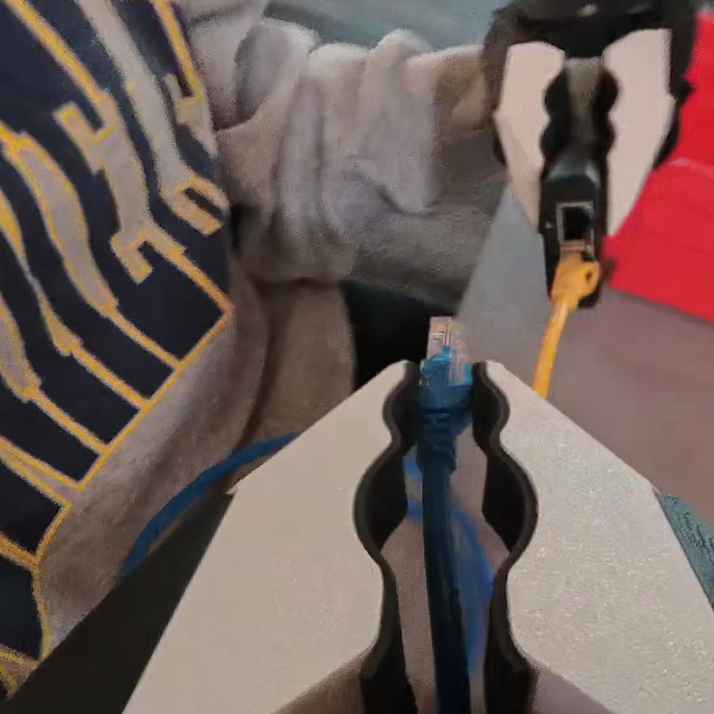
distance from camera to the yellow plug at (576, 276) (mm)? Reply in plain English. Approximately 249 mm.
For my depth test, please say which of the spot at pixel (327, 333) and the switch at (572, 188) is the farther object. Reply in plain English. The spot at pixel (327, 333) is more distant.
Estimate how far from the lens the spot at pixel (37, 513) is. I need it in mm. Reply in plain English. Somewhere near 254 mm.
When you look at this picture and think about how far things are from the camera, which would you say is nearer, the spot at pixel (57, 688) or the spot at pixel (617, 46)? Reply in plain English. The spot at pixel (57, 688) sits closer.
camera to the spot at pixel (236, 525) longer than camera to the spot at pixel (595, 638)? Yes
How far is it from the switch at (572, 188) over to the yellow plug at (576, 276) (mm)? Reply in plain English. 32 mm or so.
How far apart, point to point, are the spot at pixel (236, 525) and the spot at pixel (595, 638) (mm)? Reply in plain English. ~50 mm
